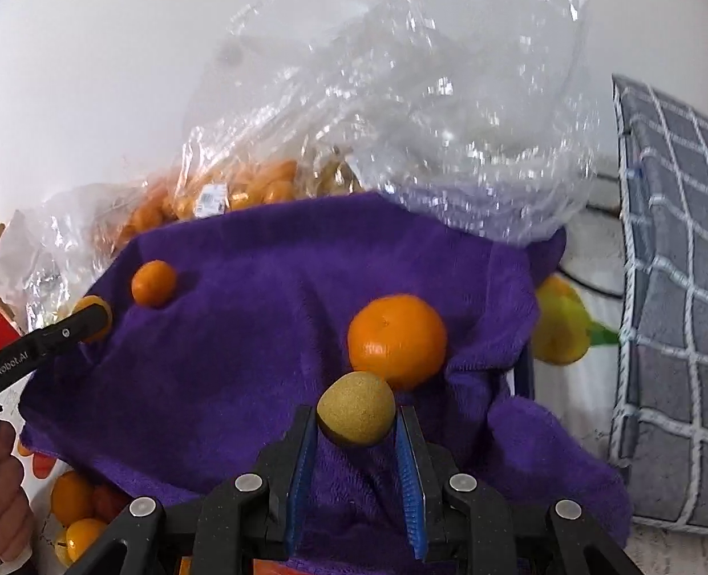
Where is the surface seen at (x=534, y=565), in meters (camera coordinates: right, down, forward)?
(0.043, 0.063, 0.054)

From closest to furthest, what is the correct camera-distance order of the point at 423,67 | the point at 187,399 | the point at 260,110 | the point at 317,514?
the point at 317,514 → the point at 187,399 → the point at 423,67 → the point at 260,110

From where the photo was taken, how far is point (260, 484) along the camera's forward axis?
72 mm

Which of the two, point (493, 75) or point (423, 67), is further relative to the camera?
point (423, 67)

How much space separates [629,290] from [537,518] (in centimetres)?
13.7

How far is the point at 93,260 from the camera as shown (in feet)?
1.097

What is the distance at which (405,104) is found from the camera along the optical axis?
9.43 inches

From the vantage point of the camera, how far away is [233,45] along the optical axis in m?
0.278

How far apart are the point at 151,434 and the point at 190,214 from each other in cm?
26.8

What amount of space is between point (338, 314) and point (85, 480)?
18.3 cm

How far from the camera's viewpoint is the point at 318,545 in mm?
86

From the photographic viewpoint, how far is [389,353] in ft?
0.448

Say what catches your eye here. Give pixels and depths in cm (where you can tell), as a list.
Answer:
- small yellow-brown fruit [356,408]: 10.5 cm
- grey checked cushion [703,310]
- towel [246,349]: 19.8 cm

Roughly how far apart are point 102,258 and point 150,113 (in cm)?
21.9

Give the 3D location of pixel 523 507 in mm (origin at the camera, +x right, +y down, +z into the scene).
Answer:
(41, 51, 64)

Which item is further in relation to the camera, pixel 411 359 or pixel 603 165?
pixel 603 165

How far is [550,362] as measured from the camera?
0.151 m

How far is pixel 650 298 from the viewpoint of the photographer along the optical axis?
126mm
